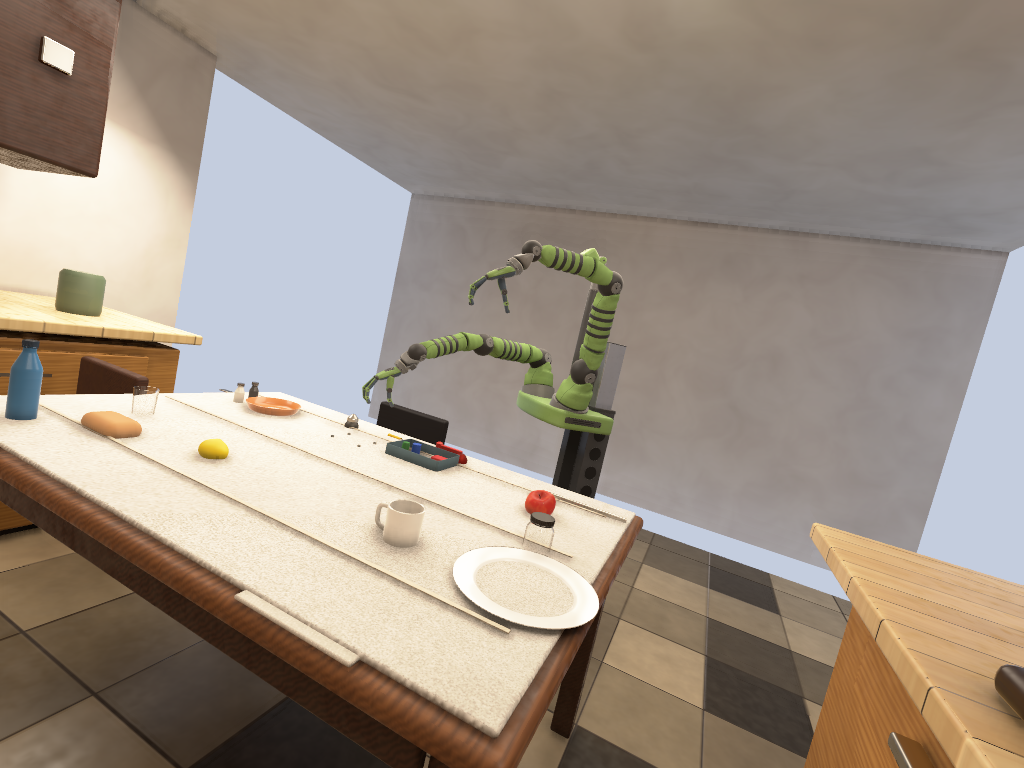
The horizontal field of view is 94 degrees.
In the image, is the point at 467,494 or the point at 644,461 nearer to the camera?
the point at 467,494

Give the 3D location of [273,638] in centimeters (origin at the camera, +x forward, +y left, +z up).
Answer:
(70.2, 35.1, -37.5)

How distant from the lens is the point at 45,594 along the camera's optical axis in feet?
5.730

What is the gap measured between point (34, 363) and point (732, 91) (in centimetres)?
291.9

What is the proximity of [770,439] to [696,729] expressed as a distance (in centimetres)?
288.6

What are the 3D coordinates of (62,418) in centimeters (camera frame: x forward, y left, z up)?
(131.4, 124.0, -9.5)

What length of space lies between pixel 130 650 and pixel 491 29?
291.5cm

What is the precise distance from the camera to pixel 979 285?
3562mm

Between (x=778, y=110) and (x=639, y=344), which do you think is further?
(x=639, y=344)

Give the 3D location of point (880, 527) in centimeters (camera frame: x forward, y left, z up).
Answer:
(379.3, -293.6, -114.3)

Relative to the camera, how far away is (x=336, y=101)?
3483 millimetres

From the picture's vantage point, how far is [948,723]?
1.903 ft

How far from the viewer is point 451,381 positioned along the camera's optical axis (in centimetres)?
534.5

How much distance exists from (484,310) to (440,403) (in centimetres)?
116.2

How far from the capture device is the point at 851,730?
1.131m

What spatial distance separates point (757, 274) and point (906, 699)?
3824 mm

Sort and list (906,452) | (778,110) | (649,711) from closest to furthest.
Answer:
(649,711) < (778,110) < (906,452)

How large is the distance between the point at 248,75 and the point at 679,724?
179.63 inches

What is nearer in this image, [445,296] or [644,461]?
[644,461]

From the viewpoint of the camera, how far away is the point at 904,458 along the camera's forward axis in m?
3.735

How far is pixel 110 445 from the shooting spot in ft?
3.949

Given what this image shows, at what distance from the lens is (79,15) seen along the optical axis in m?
1.977

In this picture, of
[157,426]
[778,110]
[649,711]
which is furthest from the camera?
[778,110]
